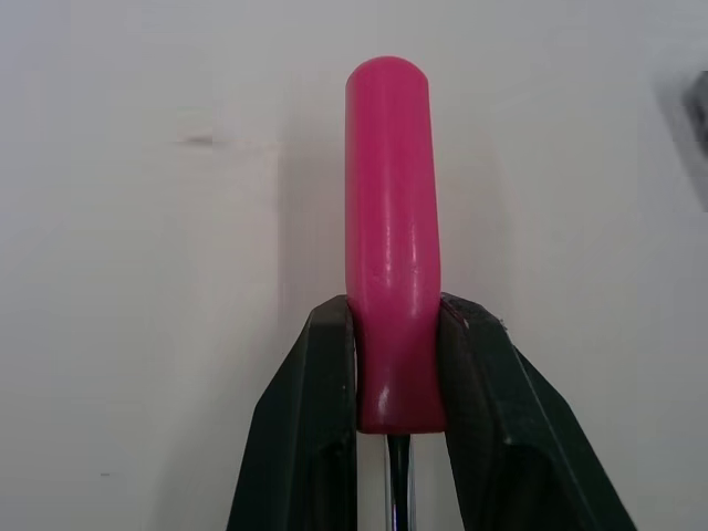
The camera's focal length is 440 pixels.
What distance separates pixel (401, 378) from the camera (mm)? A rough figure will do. Measured from the camera, pixel (401, 378) is 82 mm away.
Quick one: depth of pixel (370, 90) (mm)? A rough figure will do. In this image, the depth of pixel (370, 90) is roughly 101 mm.
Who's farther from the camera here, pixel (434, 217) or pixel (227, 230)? Ranking pixel (434, 217) and pixel (227, 230) by depth, the farther comes out as pixel (227, 230).
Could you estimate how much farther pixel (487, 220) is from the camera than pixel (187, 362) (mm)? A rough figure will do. The front-to-back separation from pixel (187, 362) back to pixel (487, 220) is 30 mm.
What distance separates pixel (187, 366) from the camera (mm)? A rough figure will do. The camera is separated from pixel (187, 366) by 106 mm.
